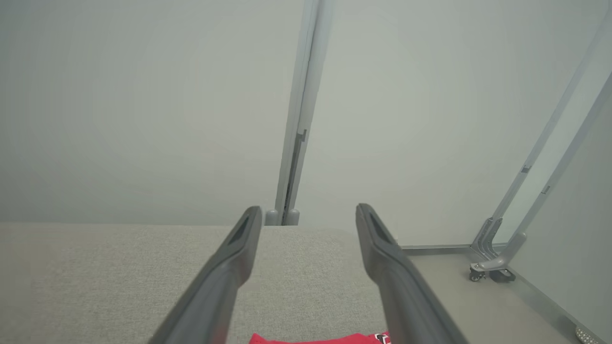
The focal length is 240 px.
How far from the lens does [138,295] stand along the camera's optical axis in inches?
10.36

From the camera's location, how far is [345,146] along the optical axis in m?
0.72

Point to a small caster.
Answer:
(492, 274)

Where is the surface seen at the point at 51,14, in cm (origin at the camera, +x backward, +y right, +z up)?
(-42.0, -49.0, 30.5)

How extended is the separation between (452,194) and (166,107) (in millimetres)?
997

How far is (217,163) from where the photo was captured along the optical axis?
0.65 meters

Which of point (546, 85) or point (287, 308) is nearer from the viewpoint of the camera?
point (287, 308)

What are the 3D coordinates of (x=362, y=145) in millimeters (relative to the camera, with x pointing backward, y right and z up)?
(-735, 178, 82)

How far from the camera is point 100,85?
0.50 meters

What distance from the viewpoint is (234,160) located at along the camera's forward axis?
65.6cm

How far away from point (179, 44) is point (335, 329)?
0.61 metres

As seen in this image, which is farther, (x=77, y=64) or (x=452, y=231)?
(x=452, y=231)

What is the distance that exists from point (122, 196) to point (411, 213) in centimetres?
94.2

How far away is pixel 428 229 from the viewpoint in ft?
3.15

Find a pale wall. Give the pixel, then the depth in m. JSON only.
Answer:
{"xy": [144, 119], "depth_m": 0.551}

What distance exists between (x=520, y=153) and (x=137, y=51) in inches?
50.87

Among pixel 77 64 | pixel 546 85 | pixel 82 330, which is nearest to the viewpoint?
pixel 82 330

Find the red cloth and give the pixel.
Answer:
(353, 340)

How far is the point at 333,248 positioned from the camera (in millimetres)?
423

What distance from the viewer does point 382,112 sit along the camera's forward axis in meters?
0.71
